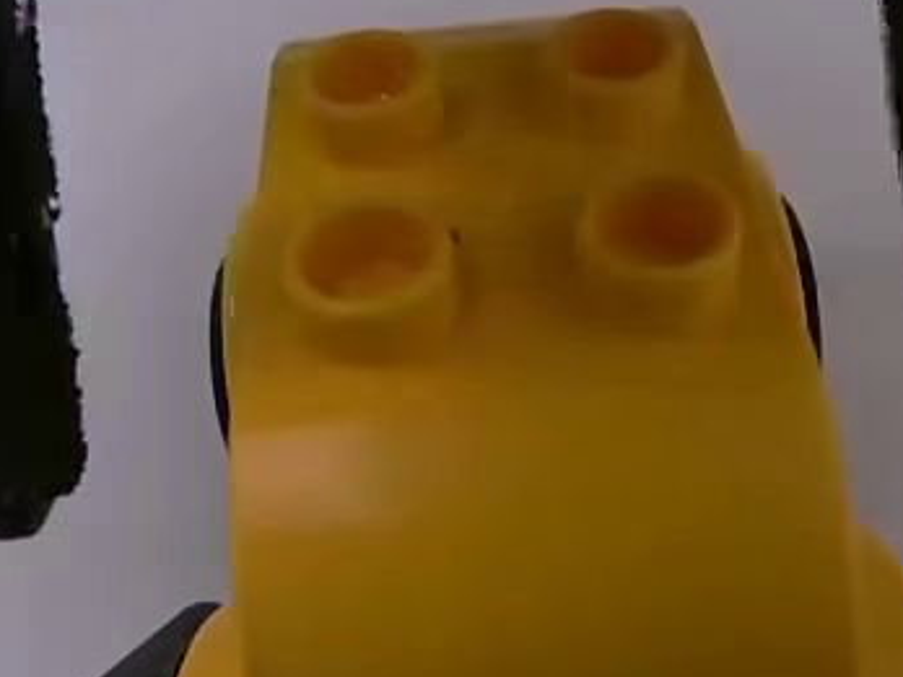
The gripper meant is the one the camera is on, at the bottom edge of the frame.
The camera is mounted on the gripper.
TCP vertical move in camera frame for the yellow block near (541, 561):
Up.
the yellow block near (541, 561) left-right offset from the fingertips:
2 mm left.
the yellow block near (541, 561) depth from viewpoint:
54 mm.
